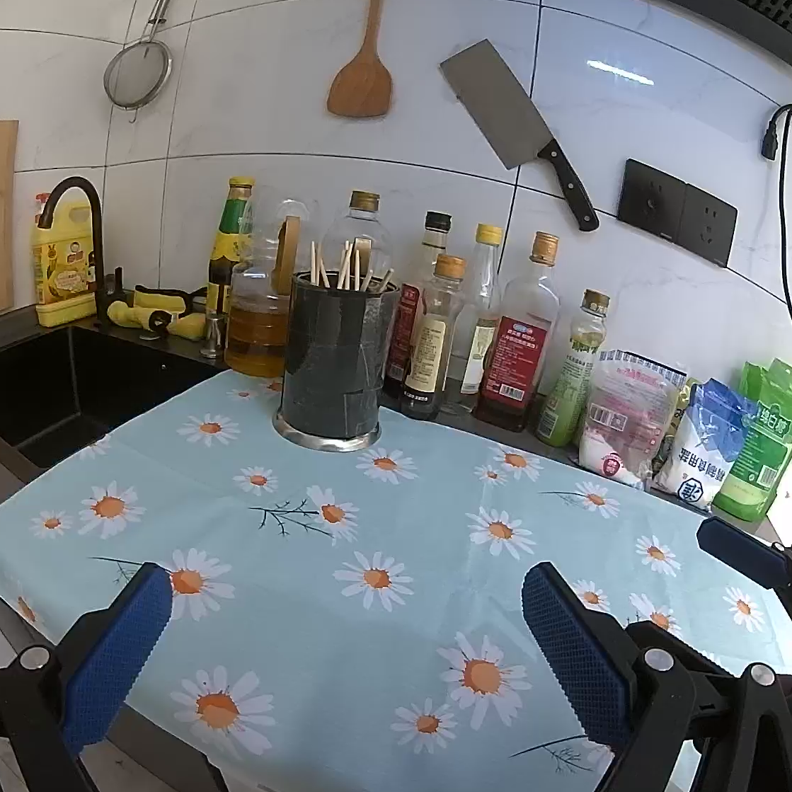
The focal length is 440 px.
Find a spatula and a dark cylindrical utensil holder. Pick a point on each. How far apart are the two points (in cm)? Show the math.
Spatula: pixel (364, 84), depth ≈ 45.7 cm
Dark cylindrical utensil holder: pixel (336, 330), depth ≈ 38.7 cm
Gap in the image plane ≈ 40.1 cm
Depth gap = 45.7 - 38.7 = 7.0 cm
Straight-line distance = √(gap in the image plane² + depth gap²) = √(40.1² + 7.0²) = 40.7 cm
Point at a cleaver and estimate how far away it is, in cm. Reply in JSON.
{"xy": [517, 110], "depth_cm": 39.9}
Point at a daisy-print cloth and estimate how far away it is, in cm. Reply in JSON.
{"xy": [347, 652], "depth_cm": 24.6}
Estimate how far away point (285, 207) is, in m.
0.49
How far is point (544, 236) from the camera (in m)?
0.44
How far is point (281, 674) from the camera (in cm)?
22.6
